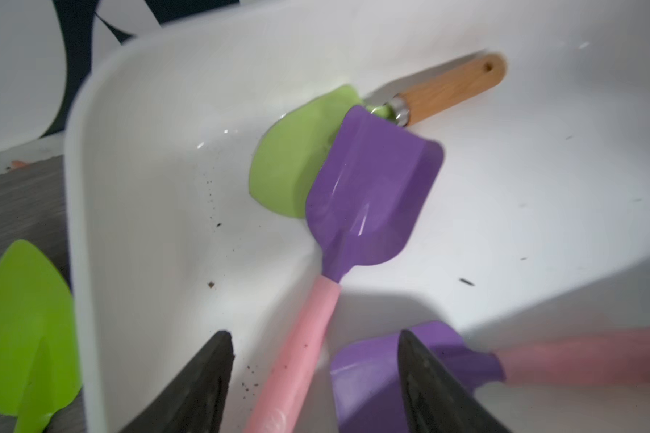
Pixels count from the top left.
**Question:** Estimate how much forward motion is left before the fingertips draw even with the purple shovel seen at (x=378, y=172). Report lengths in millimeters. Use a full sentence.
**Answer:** The forward offset of the purple shovel seen at (x=378, y=172) from the gripper's fingertips along the tool axis is 72 millimeters.

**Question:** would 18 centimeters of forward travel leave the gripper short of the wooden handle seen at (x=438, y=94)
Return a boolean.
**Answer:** false

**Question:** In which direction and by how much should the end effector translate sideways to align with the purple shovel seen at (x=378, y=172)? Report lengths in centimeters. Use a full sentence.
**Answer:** I need to move sideways to line up with the purple shovel seen at (x=378, y=172), and the move is 4.0 centimeters right.

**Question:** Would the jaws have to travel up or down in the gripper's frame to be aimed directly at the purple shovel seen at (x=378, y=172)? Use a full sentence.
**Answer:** In gripper coordinates, the vertical direction toward the purple shovel seen at (x=378, y=172) is up.

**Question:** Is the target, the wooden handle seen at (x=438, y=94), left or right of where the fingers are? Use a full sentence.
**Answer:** Compared with the jaws, the wooden handle seen at (x=438, y=94) is off to the right.

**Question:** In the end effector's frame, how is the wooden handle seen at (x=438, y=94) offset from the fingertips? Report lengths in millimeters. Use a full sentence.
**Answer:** Using the gripper's own axes, the move from the fingertips to the wooden handle seen at (x=438, y=94) is 84 millimeters right, 79 millimeters up and 111 millimeters forward.

